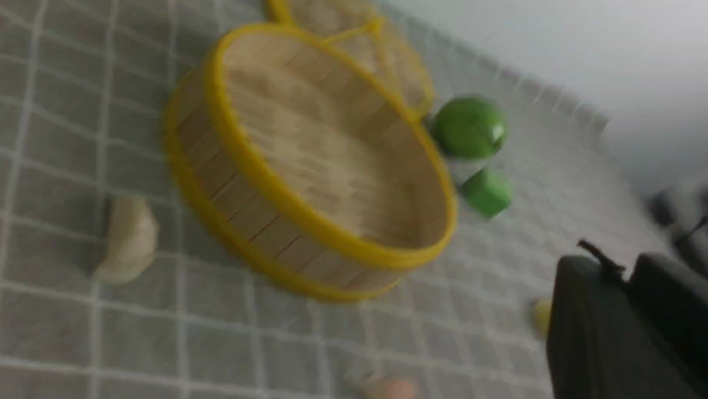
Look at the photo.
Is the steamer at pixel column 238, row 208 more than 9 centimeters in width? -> Yes
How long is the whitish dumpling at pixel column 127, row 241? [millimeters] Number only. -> 53
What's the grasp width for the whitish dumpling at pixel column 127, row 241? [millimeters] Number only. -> 30
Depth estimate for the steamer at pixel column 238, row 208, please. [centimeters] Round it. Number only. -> 43
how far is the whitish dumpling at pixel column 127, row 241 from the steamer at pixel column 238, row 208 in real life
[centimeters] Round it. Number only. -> 7
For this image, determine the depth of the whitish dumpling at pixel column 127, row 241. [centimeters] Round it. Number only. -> 38
